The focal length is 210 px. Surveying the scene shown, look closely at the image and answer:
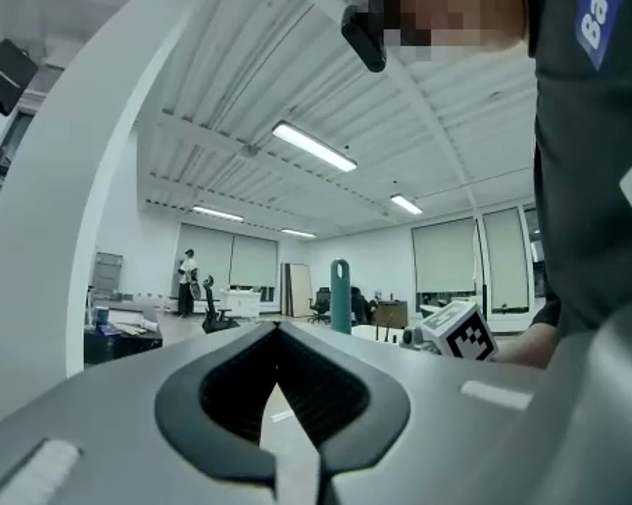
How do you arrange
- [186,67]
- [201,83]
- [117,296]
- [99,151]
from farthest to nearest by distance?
[117,296] > [201,83] > [186,67] > [99,151]

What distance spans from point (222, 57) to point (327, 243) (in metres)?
4.974

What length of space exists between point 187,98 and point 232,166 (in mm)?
1433

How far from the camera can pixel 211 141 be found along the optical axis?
2.070 meters

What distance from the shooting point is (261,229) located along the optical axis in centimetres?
533.8

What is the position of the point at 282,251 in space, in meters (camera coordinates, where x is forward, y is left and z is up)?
(5.802, 0.918, 0.011)

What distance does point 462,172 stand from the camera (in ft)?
9.457

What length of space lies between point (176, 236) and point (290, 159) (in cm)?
393.6

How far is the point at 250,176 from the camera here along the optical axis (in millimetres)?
3300

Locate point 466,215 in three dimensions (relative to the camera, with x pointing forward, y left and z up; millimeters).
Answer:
(4484, -3513, 744)

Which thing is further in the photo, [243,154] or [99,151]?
[243,154]

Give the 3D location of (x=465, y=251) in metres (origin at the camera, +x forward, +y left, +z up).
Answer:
(4.480, -3.392, -0.065)

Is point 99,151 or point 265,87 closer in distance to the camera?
point 99,151

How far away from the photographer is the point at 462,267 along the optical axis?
4499 millimetres

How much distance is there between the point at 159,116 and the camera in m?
1.606

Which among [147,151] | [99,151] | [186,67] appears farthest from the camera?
[147,151]

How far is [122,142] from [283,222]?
15.393ft

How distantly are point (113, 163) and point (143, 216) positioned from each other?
5414mm

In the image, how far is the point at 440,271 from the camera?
15.636 feet

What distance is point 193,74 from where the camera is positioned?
1.269 m

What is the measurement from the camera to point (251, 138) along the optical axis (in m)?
2.160

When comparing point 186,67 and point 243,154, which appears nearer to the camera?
point 186,67

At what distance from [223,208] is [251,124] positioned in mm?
2696
